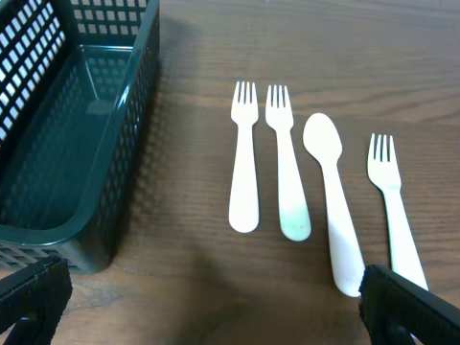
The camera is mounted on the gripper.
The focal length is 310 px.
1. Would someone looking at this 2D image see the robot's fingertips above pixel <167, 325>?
Yes.
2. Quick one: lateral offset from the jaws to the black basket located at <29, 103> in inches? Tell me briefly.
About 6.6 inches left.
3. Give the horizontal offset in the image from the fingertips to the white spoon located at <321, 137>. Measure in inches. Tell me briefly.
Estimate: 3.8 inches right.
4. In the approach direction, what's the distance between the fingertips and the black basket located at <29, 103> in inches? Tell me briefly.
Estimated 8.2 inches.
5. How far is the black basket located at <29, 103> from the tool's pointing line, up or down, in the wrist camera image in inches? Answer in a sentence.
Nudge it 0.4 inches up.
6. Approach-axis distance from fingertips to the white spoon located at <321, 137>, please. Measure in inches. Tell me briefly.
Approximately 7.8 inches.
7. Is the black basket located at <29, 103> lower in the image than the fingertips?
No.
